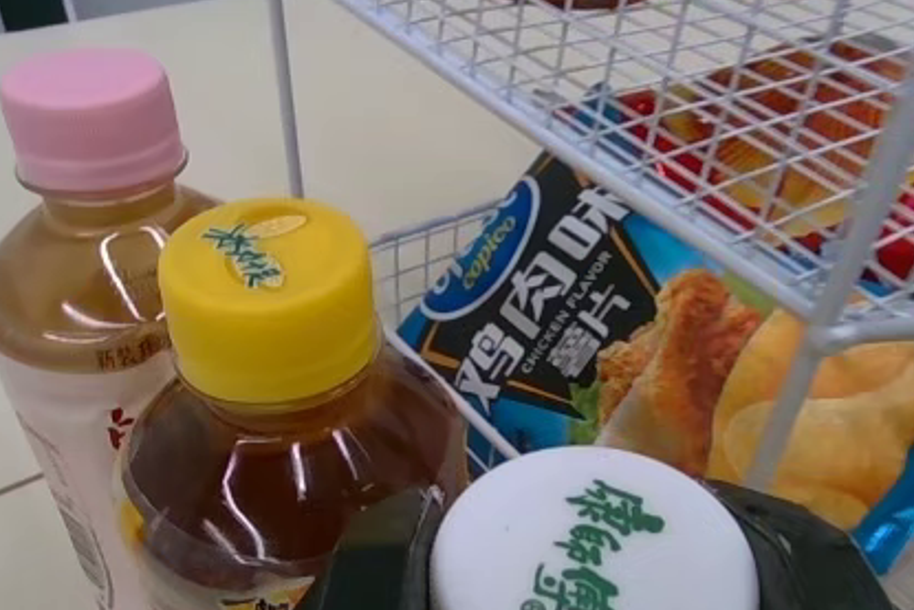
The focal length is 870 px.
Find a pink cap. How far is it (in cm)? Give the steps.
Position in the image: (91, 120)
Opposite edges: (11, 136), (173, 104)
Apparent size = √((173 − 11)² + (136 − 104)²) = 165 px
Actual size ≈ 2.9 cm
Distance = focal length × actual size / apparent size = 870 × 2.9 / 165 = 15.3 cm
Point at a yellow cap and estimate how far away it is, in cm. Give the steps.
Position in the image: (263, 278)
Opposite edges: (167, 312), (370, 289)
Apparent size = √((370 − 167)² + (312 − 289)²) = 204 px
Actual size ≈ 2.8 cm
Distance = focal length × actual size / apparent size = 870 × 2.8 / 204 = 11.9 cm
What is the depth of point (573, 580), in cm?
7.8
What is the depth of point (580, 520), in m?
0.083
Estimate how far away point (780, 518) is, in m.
0.083
